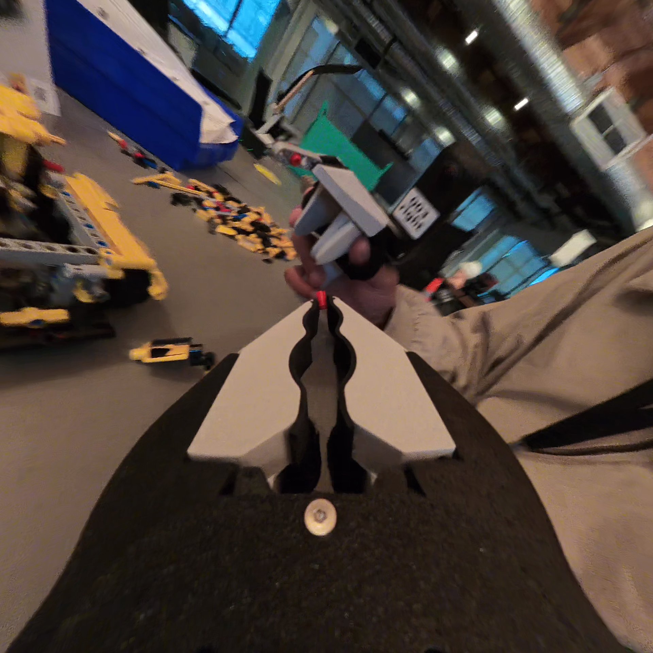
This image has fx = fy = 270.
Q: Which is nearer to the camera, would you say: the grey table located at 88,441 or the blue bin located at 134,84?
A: The grey table.
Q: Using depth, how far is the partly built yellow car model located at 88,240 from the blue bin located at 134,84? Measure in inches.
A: 14.2 inches.
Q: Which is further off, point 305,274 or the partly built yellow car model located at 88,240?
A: Point 305,274.
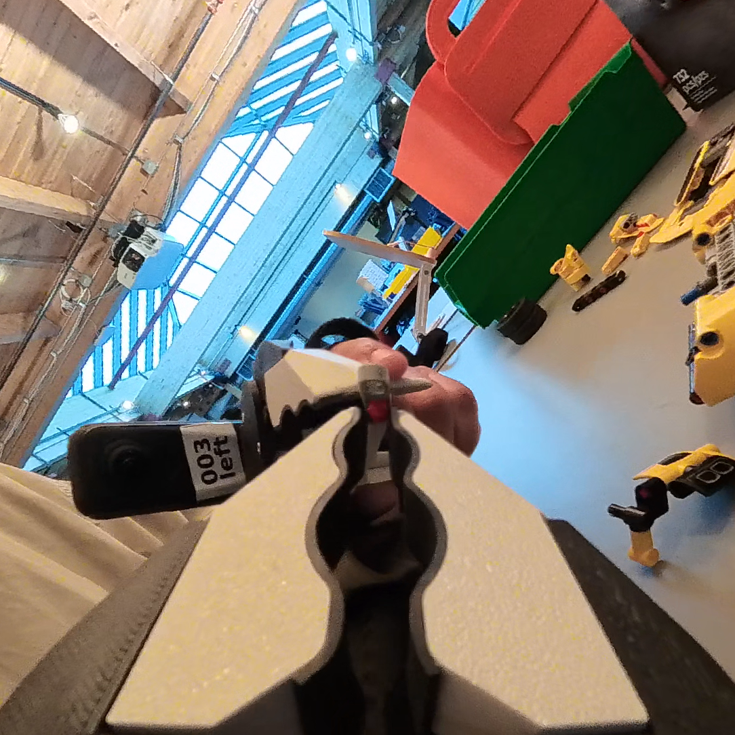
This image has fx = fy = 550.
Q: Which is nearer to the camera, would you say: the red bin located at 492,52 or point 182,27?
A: The red bin located at 492,52.
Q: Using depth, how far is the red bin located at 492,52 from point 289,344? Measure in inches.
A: 28.5 inches.
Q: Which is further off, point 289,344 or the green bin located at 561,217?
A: The green bin located at 561,217.
